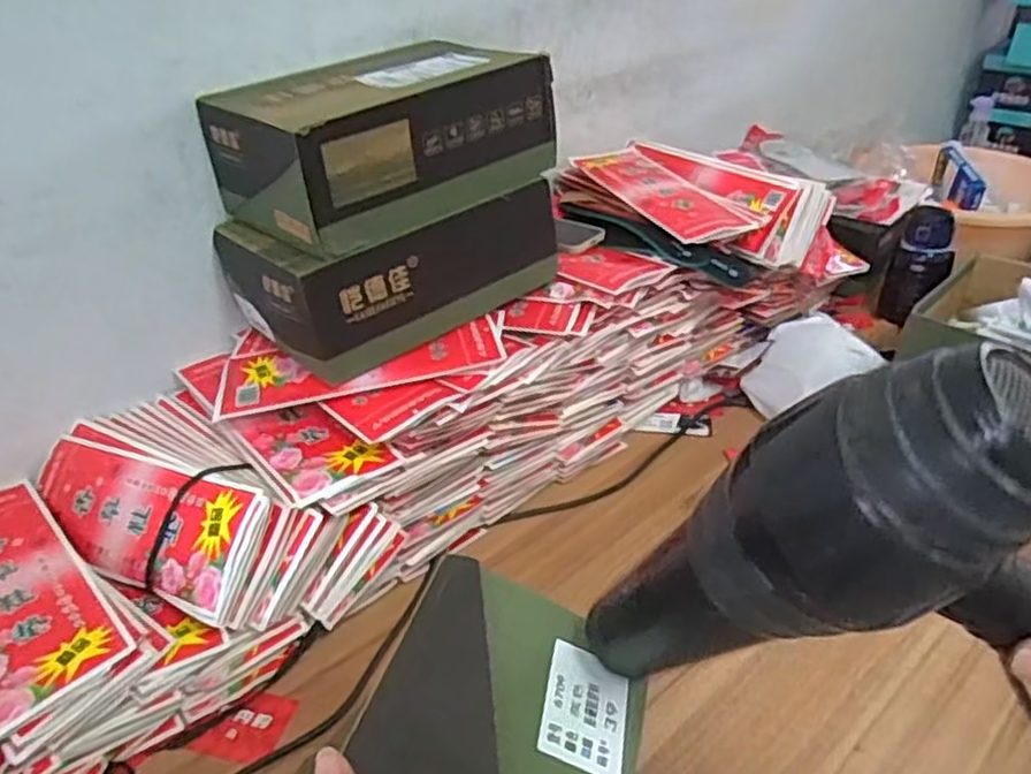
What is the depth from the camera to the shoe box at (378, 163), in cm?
84.3
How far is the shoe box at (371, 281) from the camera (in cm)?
89.3
